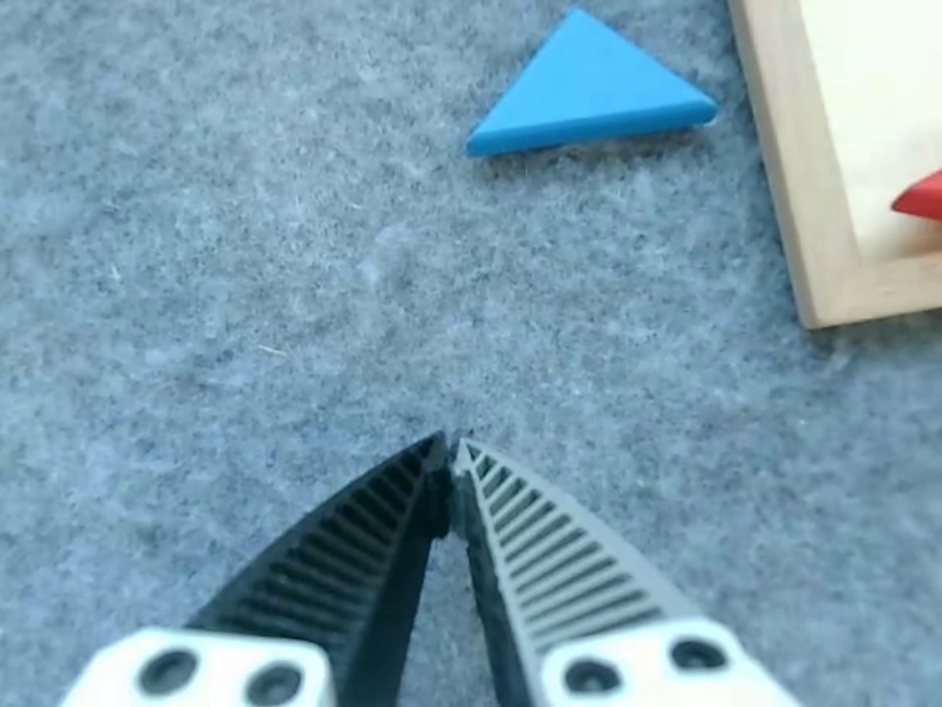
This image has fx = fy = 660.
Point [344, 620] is 1.9 in above the work surface.
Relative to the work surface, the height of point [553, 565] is 1.5 in.
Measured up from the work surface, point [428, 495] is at 0.7 in.
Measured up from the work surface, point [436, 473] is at 0.6 in.
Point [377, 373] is 0.0 in above the work surface.
